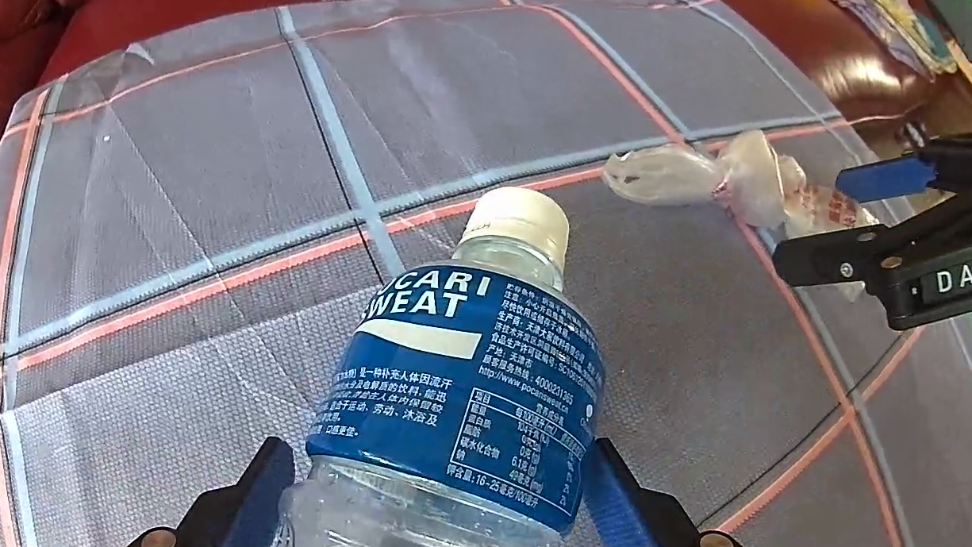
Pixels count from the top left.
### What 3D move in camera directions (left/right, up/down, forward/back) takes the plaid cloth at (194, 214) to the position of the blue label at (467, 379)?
10.3 cm right, 5.4 cm down, 9.6 cm back

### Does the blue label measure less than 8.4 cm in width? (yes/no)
yes

